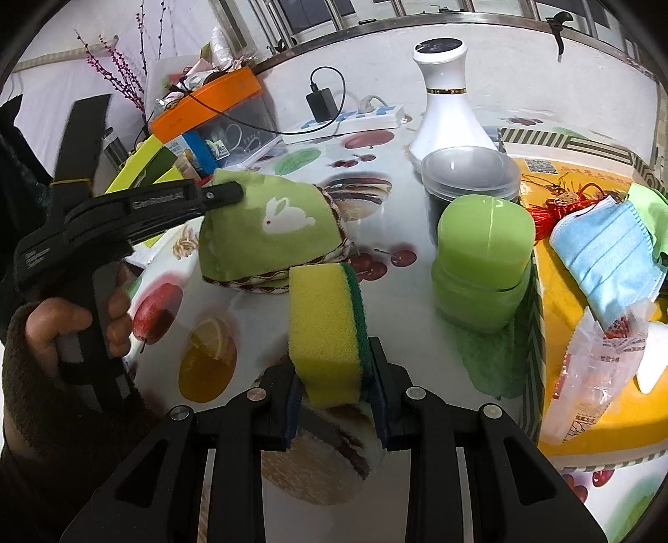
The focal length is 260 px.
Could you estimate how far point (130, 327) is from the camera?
0.123 meters

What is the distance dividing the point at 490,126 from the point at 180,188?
0.433 metres

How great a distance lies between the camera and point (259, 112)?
1.776 ft

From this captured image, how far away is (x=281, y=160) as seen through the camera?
419mm

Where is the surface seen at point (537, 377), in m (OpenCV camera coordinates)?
(0.087, 0.041, 0.077)

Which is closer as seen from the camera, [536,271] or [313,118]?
[536,271]

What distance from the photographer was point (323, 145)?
0.410 meters

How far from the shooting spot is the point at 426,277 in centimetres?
16.5

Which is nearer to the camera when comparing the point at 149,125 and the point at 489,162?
the point at 489,162

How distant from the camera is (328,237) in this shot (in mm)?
200

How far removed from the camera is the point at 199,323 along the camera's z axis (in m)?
0.210

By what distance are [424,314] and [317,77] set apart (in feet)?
1.925

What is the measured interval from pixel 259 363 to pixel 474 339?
137mm

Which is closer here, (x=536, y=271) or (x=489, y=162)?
(x=536, y=271)

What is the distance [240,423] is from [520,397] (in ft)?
0.423

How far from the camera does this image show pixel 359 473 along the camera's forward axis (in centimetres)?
10.1

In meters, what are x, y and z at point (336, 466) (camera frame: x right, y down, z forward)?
(0.002, 0.095, 0.106)

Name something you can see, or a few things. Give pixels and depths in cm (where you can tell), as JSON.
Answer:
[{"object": "sponge", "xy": [326, 326], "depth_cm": 8.9}, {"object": "mask", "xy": [605, 255]}, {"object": "green box", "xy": [484, 267], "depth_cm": 9.4}, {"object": "green cloth", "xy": [272, 233], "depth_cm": 19.5}]
